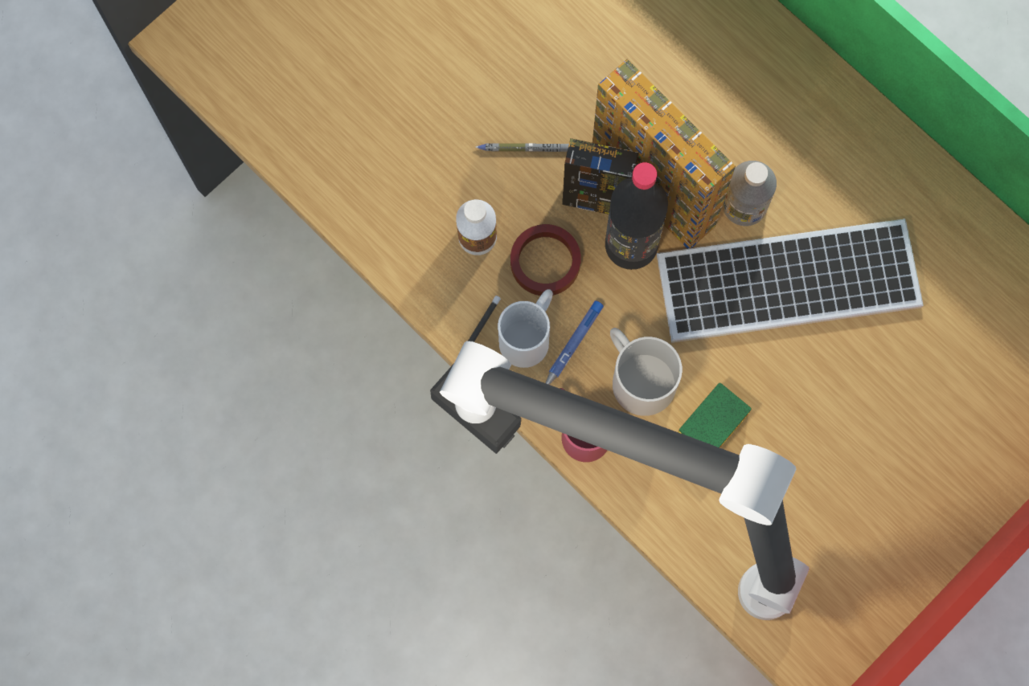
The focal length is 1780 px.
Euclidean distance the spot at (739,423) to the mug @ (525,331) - 0.33 meters
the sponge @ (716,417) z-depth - 2.44 meters
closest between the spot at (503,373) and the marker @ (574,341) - The spot at (503,373)
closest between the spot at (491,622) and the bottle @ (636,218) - The bottle @ (636,218)
